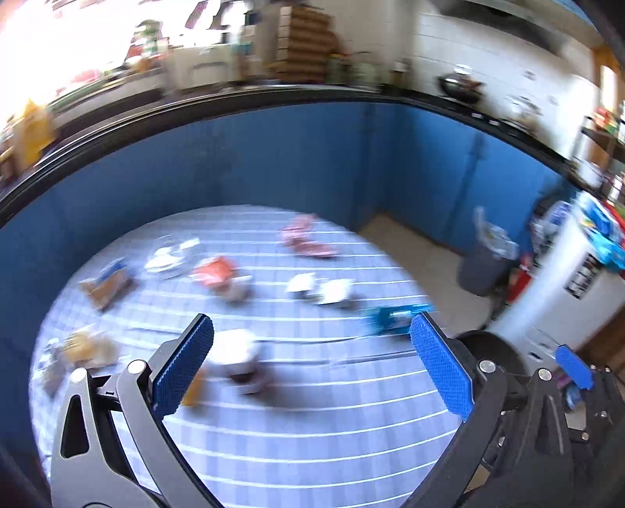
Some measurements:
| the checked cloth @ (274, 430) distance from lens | 0.17 m. |
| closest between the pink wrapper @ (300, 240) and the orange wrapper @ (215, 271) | The orange wrapper. |
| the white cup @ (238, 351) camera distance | 0.16 m. |
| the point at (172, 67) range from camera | 0.57 m. |
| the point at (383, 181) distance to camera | 1.34 m. |
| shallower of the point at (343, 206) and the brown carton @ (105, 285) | The brown carton @ (105, 285). |
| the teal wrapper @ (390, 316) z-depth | 0.23 m. |
